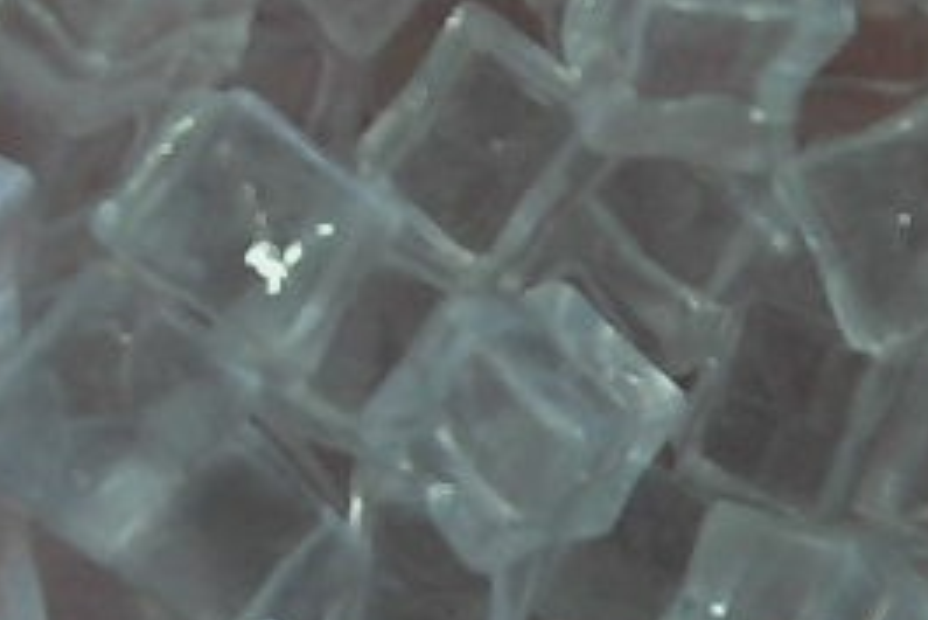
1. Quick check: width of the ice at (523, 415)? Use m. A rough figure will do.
0.03
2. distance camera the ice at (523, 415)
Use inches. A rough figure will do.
7
